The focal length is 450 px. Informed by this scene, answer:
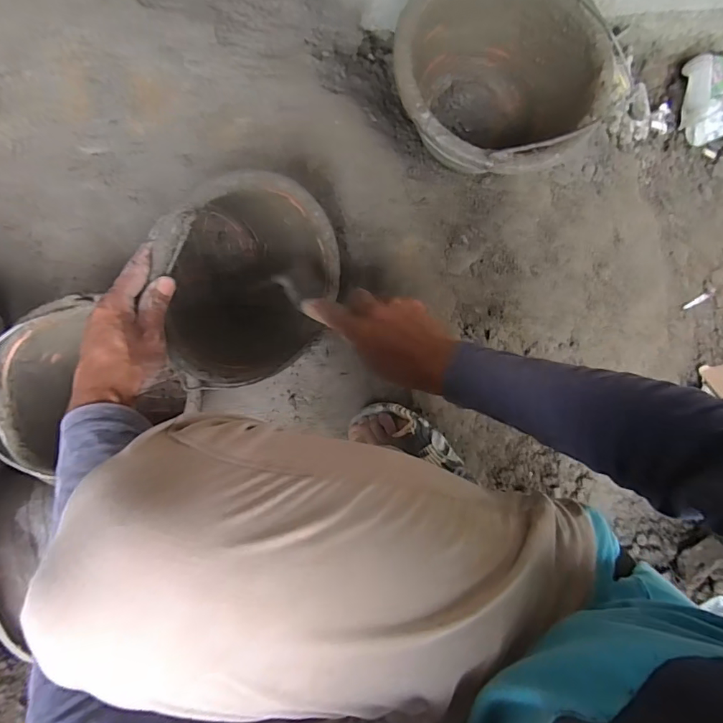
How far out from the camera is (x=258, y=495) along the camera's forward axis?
22.9 cm

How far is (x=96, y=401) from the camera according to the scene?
38.8 cm

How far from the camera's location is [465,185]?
655 millimetres

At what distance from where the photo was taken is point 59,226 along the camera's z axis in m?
0.681

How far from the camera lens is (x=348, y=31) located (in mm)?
576

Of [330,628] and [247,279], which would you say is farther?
[247,279]

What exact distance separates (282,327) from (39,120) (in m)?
0.422

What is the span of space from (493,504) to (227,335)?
0.479 metres

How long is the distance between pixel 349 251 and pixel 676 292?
0.629 metres

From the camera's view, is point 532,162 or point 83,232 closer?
point 532,162

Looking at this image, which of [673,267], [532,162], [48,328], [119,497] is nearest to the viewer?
[119,497]

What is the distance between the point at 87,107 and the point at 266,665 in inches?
27.02

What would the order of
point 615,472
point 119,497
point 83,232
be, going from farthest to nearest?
point 83,232 > point 615,472 > point 119,497

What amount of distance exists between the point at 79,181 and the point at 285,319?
0.343m

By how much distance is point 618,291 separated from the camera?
0.723 metres

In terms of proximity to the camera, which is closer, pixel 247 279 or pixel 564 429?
pixel 564 429

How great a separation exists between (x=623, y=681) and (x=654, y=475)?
0.142 meters

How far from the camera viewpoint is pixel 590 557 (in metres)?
0.365

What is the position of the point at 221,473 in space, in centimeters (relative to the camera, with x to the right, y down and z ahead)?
(-6.9, 5.5, 22.9)

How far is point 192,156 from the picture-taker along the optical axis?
0.620m

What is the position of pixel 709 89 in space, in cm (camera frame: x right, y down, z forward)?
(65.6, -51.2, 77.0)

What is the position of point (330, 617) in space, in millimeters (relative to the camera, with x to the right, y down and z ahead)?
(-14, 126, 228)

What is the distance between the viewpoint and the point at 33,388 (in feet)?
2.028
